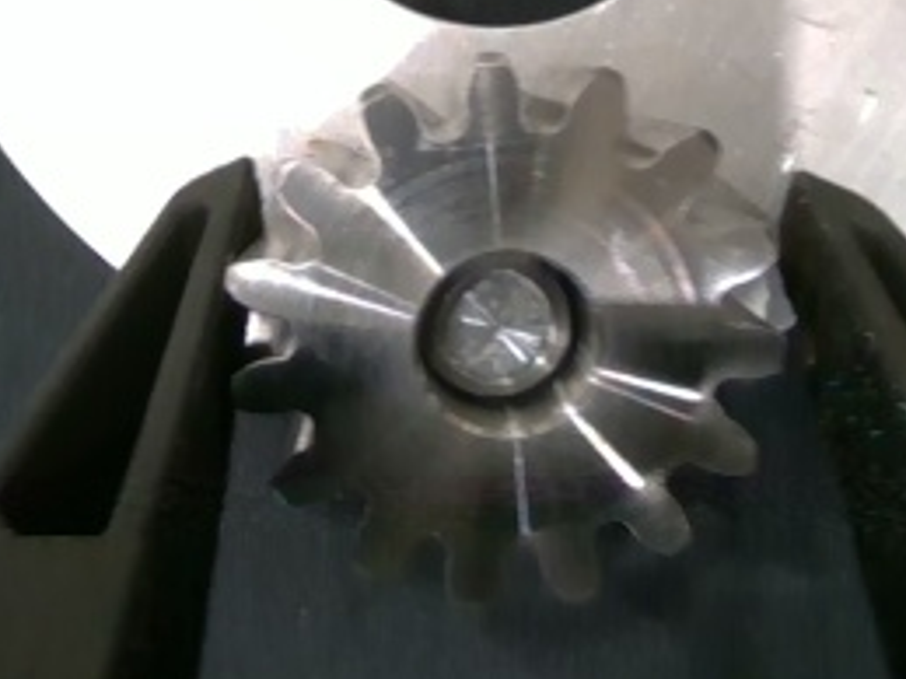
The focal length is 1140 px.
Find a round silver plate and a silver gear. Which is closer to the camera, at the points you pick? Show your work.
Round silver plate: pixel (834, 29), depth ≈ 12.9 cm
Silver gear: pixel (508, 292), depth ≈ 9.9 cm
Depths: 9.9 < 12.9
Closer to the camera: silver gear
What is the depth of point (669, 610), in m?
0.146
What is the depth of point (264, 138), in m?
0.130
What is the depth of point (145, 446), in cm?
8.2
